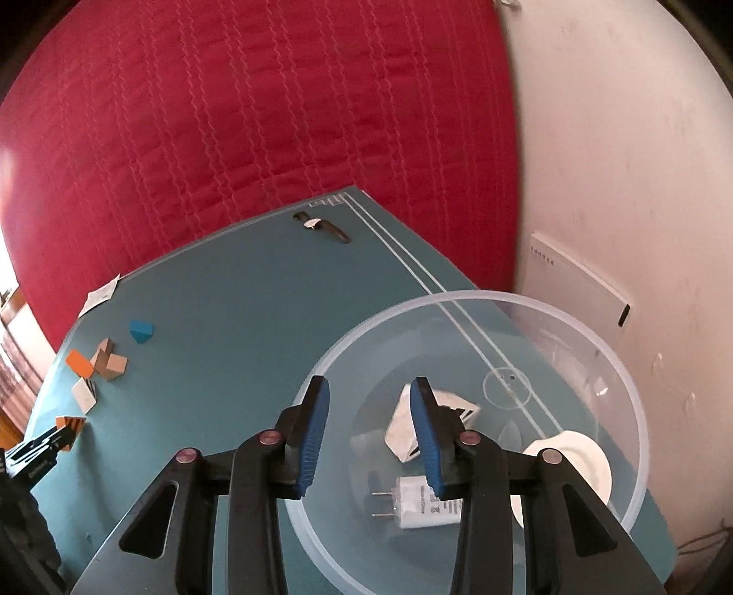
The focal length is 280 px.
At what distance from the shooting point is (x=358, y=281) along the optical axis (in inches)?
12.20

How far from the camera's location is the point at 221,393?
21.7 cm

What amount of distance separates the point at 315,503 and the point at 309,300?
0.703ft

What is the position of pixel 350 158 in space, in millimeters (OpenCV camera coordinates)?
(-35, -336, 566)

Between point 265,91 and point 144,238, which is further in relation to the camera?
point 144,238

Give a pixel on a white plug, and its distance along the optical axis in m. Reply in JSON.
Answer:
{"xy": [412, 501], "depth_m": 0.116}

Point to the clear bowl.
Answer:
(637, 412)

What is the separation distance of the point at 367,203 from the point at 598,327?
66.1cm

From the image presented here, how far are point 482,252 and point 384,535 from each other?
82.3 cm

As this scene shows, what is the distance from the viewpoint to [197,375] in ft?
0.78

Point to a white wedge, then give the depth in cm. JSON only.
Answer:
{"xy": [401, 428], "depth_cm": 15.8}

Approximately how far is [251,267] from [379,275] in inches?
7.91

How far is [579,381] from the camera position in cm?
15.9

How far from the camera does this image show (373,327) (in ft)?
0.67

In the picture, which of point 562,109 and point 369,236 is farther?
point 562,109

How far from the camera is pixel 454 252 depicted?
2.538 feet

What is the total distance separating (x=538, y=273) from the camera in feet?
2.52

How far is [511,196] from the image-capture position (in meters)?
0.72

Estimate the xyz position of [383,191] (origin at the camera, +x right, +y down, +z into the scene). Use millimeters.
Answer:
(40, -278, 626)
